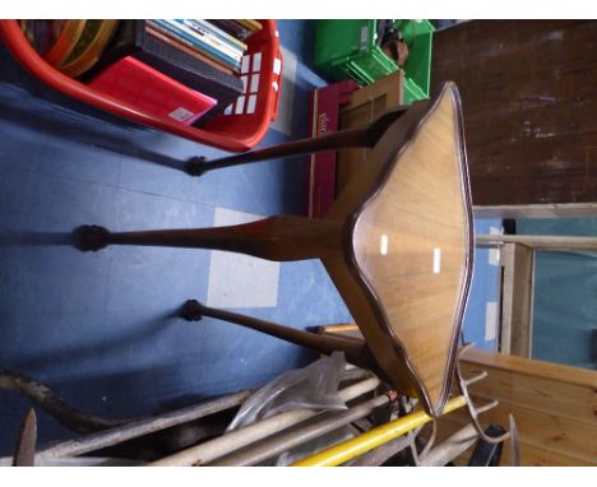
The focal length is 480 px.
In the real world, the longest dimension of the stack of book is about 0.3 metres.
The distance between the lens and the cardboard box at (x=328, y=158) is 1.4 metres.
